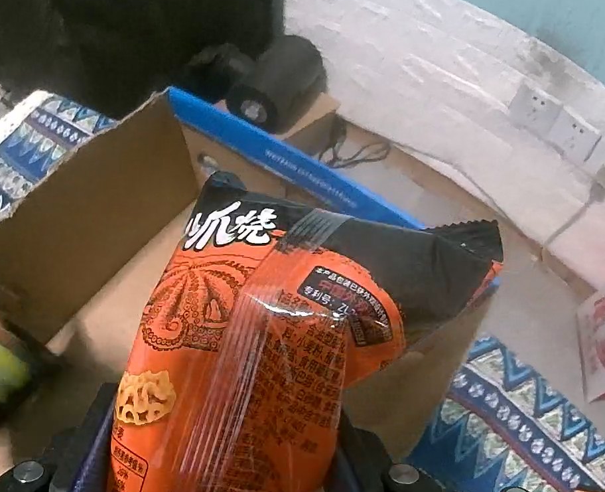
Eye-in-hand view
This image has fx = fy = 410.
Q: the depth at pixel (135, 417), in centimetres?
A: 7.8
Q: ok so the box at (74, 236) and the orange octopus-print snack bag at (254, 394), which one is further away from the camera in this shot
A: box
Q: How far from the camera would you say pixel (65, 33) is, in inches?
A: 17.6
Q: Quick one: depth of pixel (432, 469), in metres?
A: 0.224
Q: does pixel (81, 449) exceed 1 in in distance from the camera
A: yes
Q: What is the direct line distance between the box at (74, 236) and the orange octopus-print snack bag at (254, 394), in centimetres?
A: 21.3
